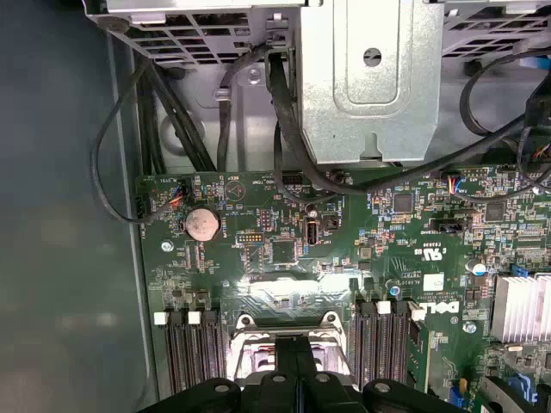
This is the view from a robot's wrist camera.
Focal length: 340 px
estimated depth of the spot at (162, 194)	20.4 cm
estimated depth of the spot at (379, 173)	19.7 cm
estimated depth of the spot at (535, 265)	21.2 cm
